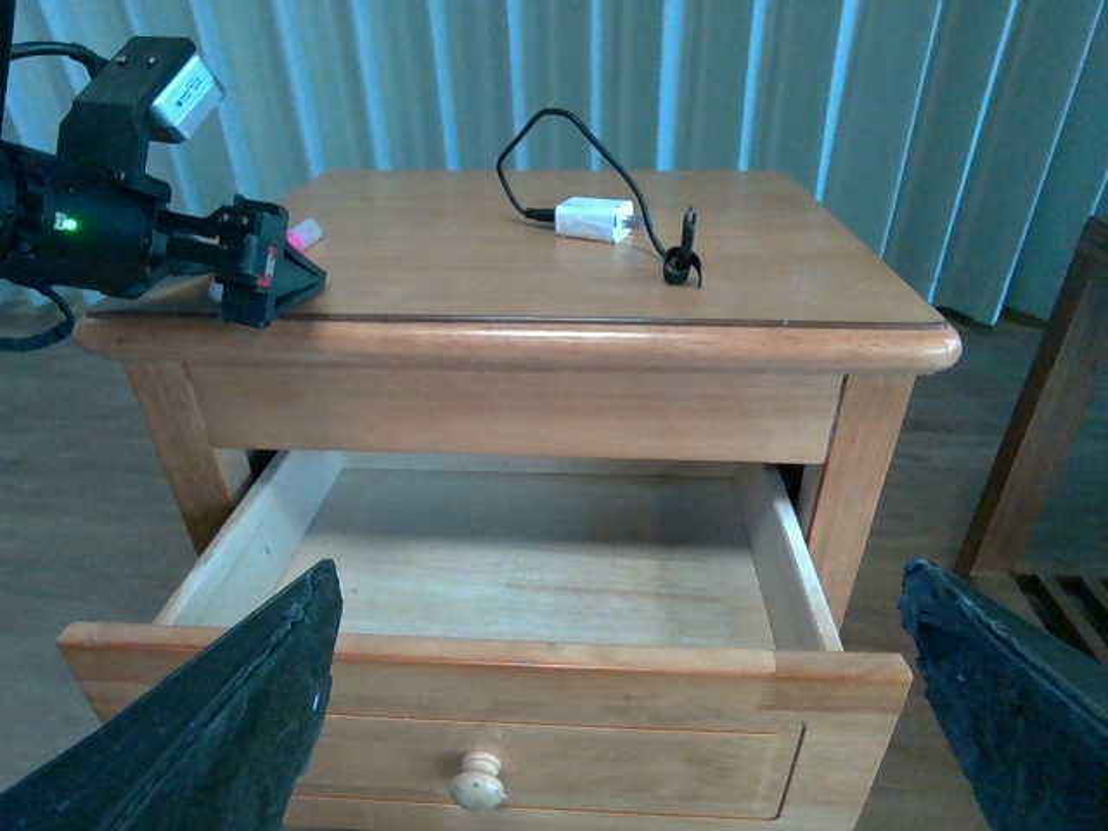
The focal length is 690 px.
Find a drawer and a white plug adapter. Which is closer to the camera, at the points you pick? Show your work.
Drawer: pixel (452, 665), depth ≈ 29.0 cm
White plug adapter: pixel (592, 219), depth ≈ 47.5 cm
Depths: 29.0 < 47.5
Closer: drawer
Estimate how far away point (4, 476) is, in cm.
108.4
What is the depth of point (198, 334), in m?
0.370
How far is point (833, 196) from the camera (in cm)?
139.6
